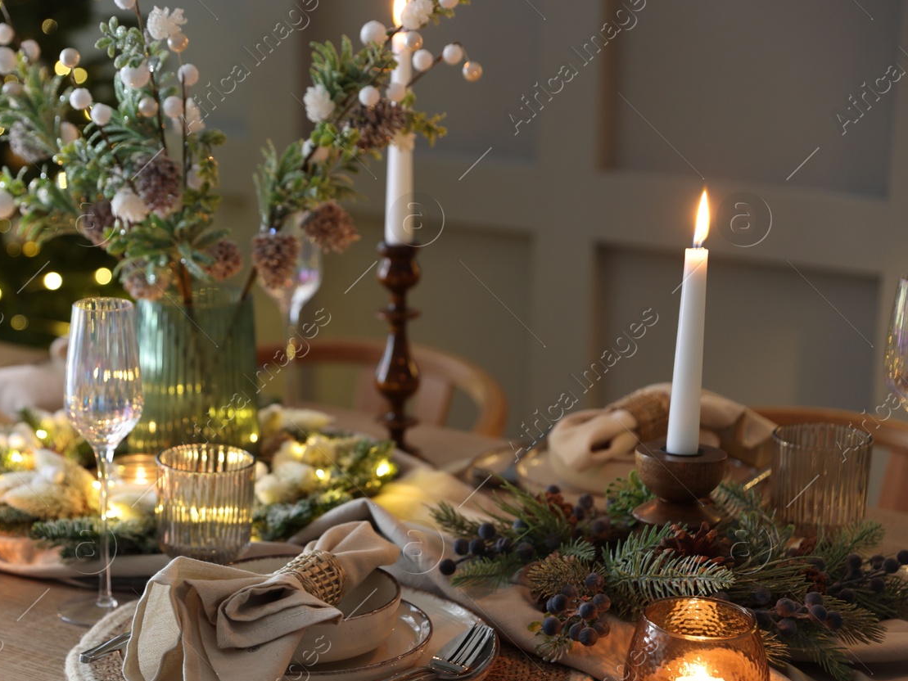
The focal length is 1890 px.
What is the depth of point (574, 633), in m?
1.335
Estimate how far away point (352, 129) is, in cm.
157.6
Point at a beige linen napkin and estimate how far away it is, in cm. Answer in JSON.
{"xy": [227, 647], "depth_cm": 130.0}
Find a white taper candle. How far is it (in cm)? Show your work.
Pixel: (691, 344)
Endpoints: (680, 453), (704, 191)
Apparent span = sqrt((704 - 680)^2 + (453 - 191)^2) = 263 px
Real span: about 19.5 cm
Distance = focal length * real span / apparent span = 1890 * 19.5 / 263 = 140.1 cm
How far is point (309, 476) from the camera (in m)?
1.641
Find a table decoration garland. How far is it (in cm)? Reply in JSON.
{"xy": [66, 492], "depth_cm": 161.4}
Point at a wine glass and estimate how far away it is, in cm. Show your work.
Pixel: (102, 413)
Endpoints: (95, 623), (106, 298)
Apparent span = sqrt((106 - 95)^2 + (623 - 298)^2) = 325 px
Real span: about 25.0 cm
Distance = focal length * real span / apparent span = 1890 * 25.0 / 325 = 145.4 cm
